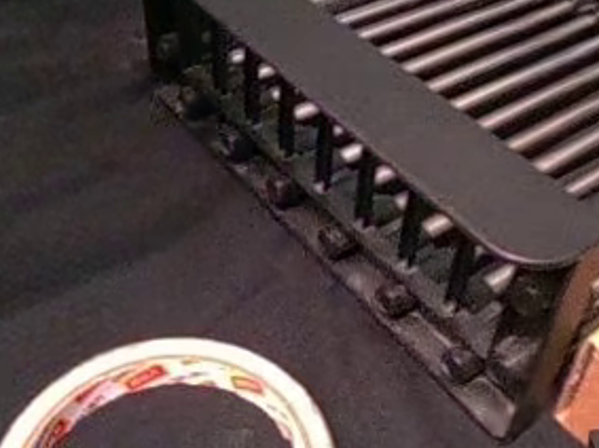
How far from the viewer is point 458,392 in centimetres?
25.6

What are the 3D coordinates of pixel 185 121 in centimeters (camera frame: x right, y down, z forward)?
(-4.6, -4.2, 35.0)

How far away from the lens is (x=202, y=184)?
1.070 ft

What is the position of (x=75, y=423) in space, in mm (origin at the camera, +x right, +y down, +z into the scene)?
(-65, 58, 252)

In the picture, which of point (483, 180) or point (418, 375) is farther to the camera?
point (418, 375)

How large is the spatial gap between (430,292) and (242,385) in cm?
6.5

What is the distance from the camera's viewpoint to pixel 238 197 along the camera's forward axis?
1.055 feet

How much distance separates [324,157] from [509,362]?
0.097 meters

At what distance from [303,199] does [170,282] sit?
5.9 cm

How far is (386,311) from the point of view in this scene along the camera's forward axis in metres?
0.273

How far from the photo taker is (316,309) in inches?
11.15

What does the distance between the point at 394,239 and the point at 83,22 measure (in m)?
0.209

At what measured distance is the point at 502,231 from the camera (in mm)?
186

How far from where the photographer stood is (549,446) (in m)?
0.246

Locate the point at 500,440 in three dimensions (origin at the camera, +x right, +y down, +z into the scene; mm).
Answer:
(60, 65, 245)

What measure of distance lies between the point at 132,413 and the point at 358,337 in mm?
74

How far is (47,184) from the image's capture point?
0.324 metres

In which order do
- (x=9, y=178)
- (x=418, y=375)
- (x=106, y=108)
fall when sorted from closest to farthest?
1. (x=418, y=375)
2. (x=9, y=178)
3. (x=106, y=108)

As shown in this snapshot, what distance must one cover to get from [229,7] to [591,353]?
149 millimetres

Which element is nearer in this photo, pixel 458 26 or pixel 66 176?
pixel 66 176

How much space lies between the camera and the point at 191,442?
247mm

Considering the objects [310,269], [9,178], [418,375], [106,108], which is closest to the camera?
[418,375]
